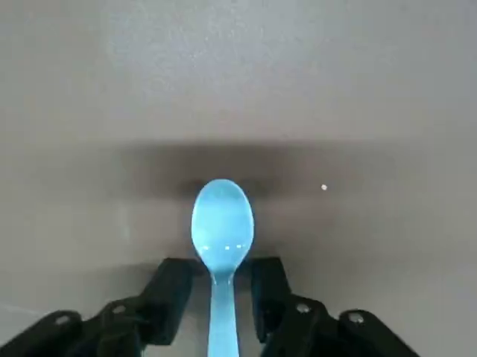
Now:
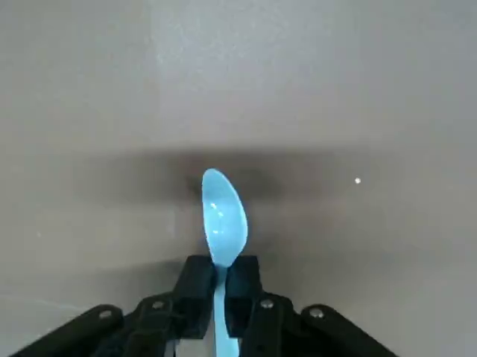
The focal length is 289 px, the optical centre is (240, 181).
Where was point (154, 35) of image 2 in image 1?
[104, 25]
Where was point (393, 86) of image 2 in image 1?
[363, 87]
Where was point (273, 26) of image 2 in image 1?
[233, 19]
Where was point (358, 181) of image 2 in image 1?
[324, 187]
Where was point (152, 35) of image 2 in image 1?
[102, 25]
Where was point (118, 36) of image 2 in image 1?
[65, 25]
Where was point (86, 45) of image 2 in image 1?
[30, 34]
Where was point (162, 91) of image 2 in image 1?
[114, 87]
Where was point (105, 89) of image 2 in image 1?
[53, 83]
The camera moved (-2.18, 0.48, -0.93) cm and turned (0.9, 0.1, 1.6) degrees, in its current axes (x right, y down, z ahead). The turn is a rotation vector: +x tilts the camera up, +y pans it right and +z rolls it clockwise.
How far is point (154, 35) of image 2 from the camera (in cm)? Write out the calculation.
Same point in image 1: (104, 25)
Lens distortion: small
Without the rotation = (104, 25) rotated by (-0.9, -0.1, -1.6) degrees = (100, 35)
Disparity in x = 100 - 154 = -54 px
Pixels from centre = 100 - 240 = -140 px
Depth = (focal length · move right - pixels from centre · move ahead) / disparity = (289 · (-2.18) - (-140) · (-0.93)) / (-54) = (-630.02 - 130.2) / (-54) = -760.22 / (-54) = 14.1 cm
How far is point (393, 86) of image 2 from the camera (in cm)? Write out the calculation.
Same point in image 1: (363, 87)
Lens distortion: small
Without the rotation = (363, 87) rotated by (-0.9, -0.1, -1.6) degrees = (359, 89)
Disparity in x = 359 - 393 = -34 px
Pixels from centre = 359 - 240 = 119 px
Depth = (focal length · move right - pixels from centre · move ahead) / disparity = (289 · (-2.18) - 119 · (-0.93)) / (-34) = (-630.02 - (-110.67)) / (-34) = -519.35 / (-34) = 15.3 cm
